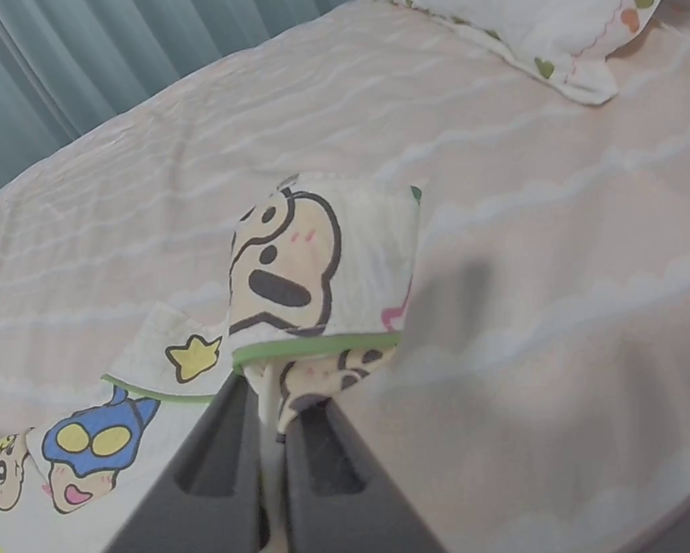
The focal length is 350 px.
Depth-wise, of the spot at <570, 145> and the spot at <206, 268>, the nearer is the spot at <570, 145>.
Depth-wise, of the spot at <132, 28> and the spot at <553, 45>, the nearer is the spot at <553, 45>.
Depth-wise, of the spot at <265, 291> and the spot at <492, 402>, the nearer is the spot at <265, 291>.
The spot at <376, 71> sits 376 mm from the camera.
